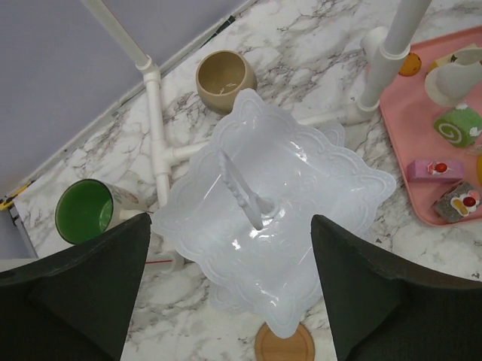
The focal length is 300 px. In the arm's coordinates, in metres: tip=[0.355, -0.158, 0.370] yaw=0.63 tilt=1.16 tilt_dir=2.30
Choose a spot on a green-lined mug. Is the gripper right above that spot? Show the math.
Green-lined mug: at (93, 206)
Spot straight below the gripper: (259, 239)
Gap right in the picture ≈ -0.312 m
Gap up in the picture ≈ 0.076 m
Picture right, in the arm's axes = (cos(yaw), sin(yaw)) = (cos(0.63), sin(0.63)) = (0.808, 0.589)
Picture up, in the arm's axes = (-sin(yaw), cos(yaw)) = (-0.589, 0.808)
Move = gap right × picture right + gap up × picture up = -0.312 × (0.808, 0.589) + 0.076 × (-0.589, 0.808) = (-0.297, -0.122) m
Target = tip + move = (0.355, -0.158) + (-0.297, -0.122) = (0.058, -0.280) m
Distance to move = √((-0.297)² + (-0.122)²) = 0.321 m
Lined up (within 0.02 m)? 0.321 ≥ 0.02, so no
